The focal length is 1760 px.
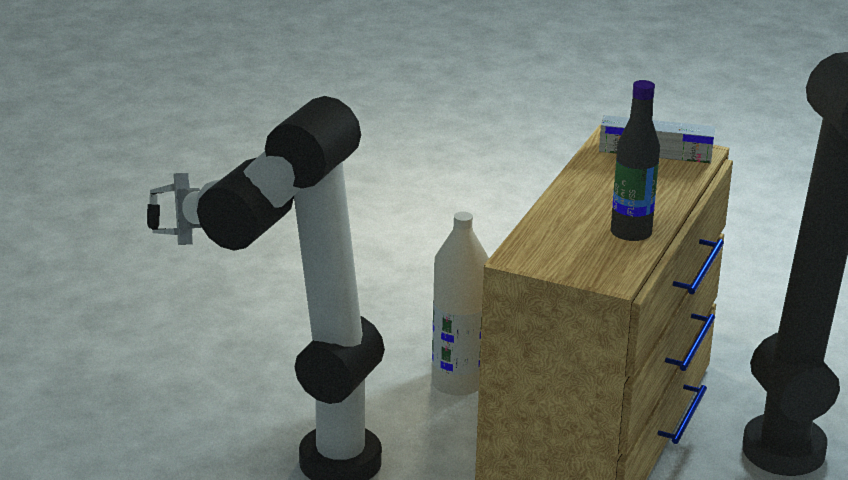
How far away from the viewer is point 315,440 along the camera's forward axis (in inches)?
106.53

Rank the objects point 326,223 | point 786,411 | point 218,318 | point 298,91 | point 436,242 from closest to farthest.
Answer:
point 326,223 < point 786,411 < point 218,318 < point 436,242 < point 298,91

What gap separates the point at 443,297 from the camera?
2.803 m

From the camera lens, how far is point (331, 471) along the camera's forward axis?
104.07 inches

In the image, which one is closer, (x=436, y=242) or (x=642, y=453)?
(x=642, y=453)

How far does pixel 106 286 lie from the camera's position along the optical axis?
316.5cm

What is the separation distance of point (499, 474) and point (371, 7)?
6.598ft

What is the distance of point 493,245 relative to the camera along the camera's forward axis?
3.323 m

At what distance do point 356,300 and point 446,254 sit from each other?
26.2 centimetres

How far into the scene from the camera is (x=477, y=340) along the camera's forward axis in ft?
9.326

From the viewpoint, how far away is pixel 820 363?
8.662 ft

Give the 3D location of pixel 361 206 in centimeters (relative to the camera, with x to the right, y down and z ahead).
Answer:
(-12.3, -6.6, 344.9)

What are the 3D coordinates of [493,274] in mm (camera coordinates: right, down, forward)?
(96, 48, 2439)

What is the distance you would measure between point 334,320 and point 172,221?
0.918 m

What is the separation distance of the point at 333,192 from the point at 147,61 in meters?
1.698

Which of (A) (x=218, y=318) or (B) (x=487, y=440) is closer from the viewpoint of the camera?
(B) (x=487, y=440)

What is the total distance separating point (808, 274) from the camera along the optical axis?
2572 mm
